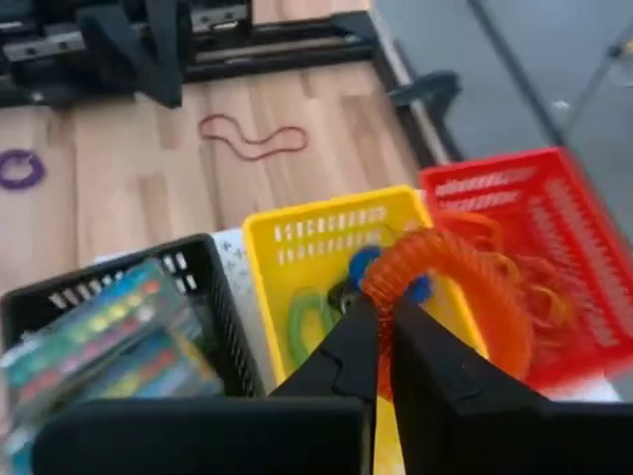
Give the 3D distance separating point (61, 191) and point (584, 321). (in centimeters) 51.7
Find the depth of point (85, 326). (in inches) 7.2
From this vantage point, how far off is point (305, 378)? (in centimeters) 6.6
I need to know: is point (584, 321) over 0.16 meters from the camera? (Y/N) Y
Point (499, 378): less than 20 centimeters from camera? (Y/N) Y
